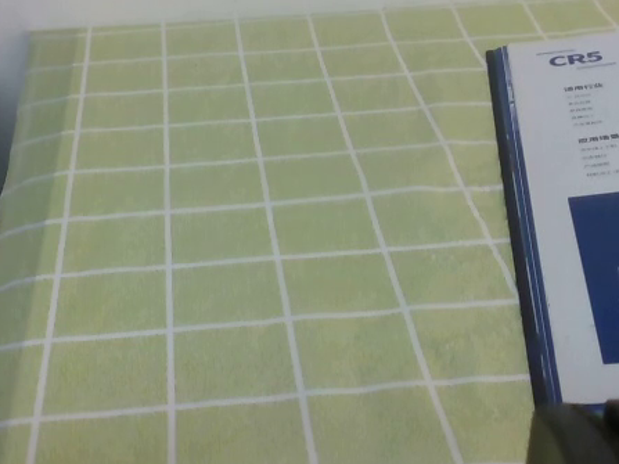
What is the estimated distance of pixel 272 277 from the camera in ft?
1.265

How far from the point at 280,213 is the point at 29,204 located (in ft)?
0.428

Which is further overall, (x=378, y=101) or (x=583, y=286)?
(x=378, y=101)

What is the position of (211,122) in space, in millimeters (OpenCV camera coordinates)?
(-58, -65, 496)

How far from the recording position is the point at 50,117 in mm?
499

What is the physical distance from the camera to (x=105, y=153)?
467 mm

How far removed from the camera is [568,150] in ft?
1.497

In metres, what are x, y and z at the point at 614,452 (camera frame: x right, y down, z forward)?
(0.034, 0.025, 0.096)

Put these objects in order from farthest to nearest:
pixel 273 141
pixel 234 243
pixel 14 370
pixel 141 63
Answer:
1. pixel 141 63
2. pixel 273 141
3. pixel 234 243
4. pixel 14 370

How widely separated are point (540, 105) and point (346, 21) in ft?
0.576

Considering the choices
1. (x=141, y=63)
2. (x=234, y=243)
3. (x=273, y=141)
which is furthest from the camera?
(x=141, y=63)

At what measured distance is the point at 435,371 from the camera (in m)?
0.343

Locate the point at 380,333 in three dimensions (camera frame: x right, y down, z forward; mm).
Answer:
(30, 43, 359)

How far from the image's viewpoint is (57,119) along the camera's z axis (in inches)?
19.54

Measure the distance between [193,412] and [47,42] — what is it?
355 mm

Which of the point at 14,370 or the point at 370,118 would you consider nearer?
the point at 14,370

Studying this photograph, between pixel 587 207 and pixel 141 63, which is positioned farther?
pixel 141 63

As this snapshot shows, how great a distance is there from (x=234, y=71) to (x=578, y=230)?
0.248 meters

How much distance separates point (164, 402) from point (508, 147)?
0.245 m

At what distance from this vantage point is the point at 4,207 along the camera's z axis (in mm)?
427

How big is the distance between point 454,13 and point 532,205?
0.244 metres

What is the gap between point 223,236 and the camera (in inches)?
16.13

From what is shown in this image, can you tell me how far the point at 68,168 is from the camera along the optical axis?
0.456m
